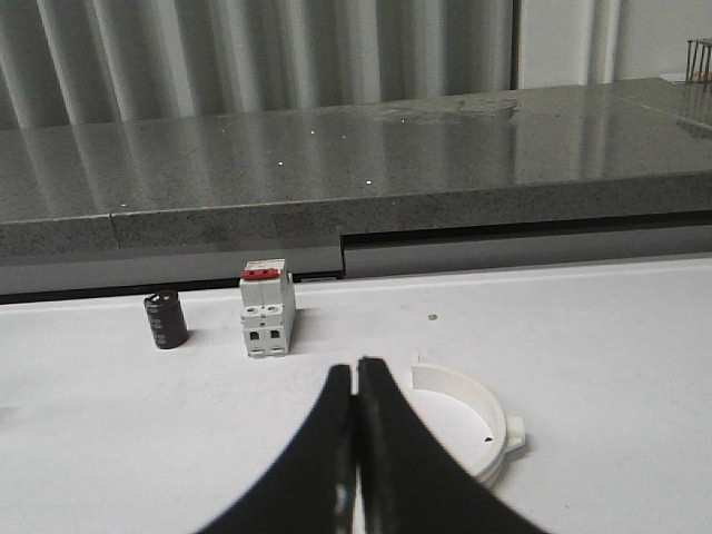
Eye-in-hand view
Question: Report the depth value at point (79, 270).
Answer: 602 mm

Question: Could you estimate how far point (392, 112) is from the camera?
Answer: 958 mm

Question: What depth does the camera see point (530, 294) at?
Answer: 537 mm

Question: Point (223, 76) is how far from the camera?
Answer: 1085 mm

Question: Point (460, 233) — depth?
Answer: 594 mm

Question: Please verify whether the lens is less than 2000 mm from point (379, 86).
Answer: yes

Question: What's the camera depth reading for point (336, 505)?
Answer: 66 mm

